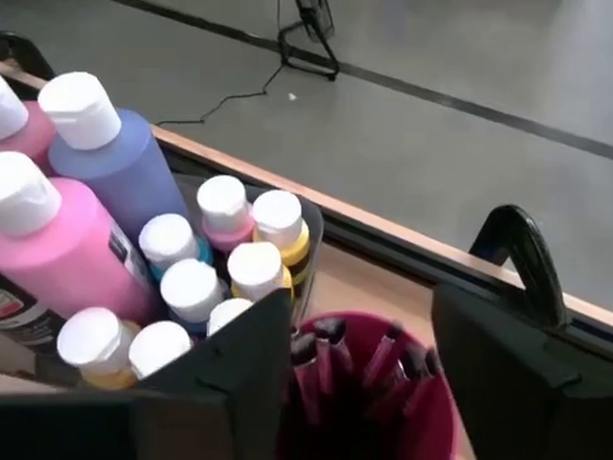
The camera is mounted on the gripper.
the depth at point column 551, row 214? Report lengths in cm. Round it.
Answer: 135
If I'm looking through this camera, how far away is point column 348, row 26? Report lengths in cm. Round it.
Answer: 204
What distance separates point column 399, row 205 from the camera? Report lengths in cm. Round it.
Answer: 141
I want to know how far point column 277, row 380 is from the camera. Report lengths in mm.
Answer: 87
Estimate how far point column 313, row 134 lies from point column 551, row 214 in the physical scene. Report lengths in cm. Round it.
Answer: 90
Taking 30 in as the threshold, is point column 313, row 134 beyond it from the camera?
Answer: Yes.
